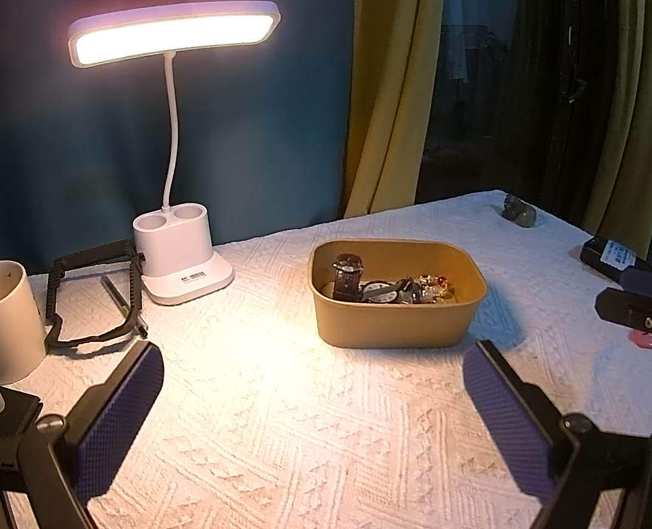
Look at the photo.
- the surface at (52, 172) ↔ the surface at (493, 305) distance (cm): 54.4
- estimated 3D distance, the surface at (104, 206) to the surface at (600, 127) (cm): 122.0
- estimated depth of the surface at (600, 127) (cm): 83.1
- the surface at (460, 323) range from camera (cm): 32.2
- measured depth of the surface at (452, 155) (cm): 109.2
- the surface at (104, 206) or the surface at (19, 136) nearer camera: surface at (19, 136)
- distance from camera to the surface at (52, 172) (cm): 35.1
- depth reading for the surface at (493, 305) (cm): 39.7
